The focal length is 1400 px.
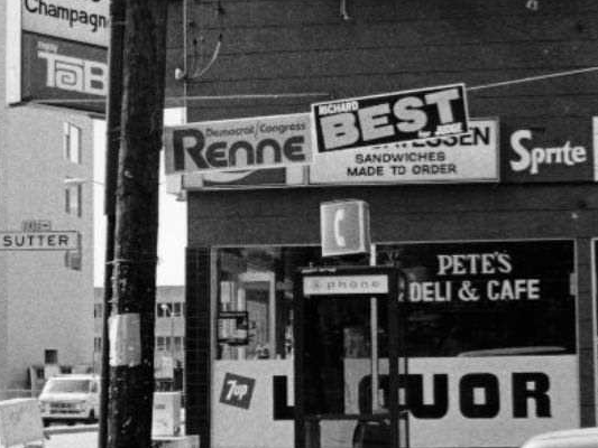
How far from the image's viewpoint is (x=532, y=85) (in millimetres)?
13789

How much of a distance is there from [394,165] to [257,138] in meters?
1.55

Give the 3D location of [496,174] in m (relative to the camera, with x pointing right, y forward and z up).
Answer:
(1.93, 13.59, 0.49)

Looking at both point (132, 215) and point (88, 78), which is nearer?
point (132, 215)

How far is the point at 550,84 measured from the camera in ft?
45.2

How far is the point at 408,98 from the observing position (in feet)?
37.2

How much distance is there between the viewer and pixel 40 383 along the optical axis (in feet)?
210

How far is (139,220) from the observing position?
10740 mm

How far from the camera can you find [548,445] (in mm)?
8374

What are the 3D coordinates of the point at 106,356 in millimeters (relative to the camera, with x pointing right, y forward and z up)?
(-1513, 10996, -1043)

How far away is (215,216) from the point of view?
1415cm

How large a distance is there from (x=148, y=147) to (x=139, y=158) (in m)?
0.11

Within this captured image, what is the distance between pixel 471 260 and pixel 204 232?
270 centimetres

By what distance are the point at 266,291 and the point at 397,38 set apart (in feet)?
9.46

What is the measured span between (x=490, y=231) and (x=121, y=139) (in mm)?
4325

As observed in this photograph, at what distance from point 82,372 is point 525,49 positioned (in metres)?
53.7

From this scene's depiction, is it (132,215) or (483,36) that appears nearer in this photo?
(132,215)

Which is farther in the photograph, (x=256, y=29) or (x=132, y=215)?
(x=256, y=29)

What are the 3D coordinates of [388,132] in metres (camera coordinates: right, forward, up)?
(0.75, 11.65, 0.76)

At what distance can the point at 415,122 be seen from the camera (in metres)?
11.4

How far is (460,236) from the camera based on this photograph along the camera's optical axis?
13.7 meters
